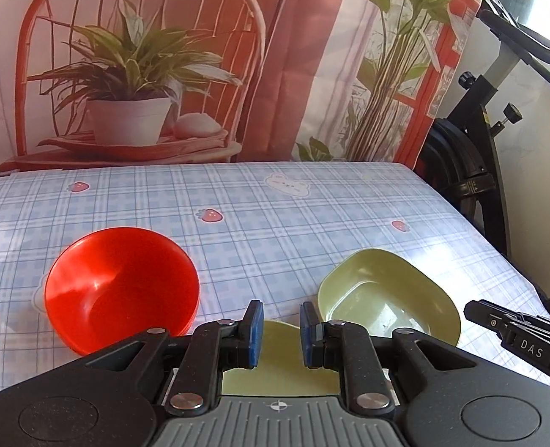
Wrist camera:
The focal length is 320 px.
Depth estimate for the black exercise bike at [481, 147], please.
71.8 cm.

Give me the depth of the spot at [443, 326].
29.0 cm.

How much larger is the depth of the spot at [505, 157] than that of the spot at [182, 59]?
43.2 cm.

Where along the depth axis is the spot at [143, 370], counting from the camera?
6.7 cm.

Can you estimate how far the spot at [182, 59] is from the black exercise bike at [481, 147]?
76.8 cm.

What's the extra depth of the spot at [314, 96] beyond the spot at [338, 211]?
14.8 cm.

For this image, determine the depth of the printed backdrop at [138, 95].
44.4 cm.

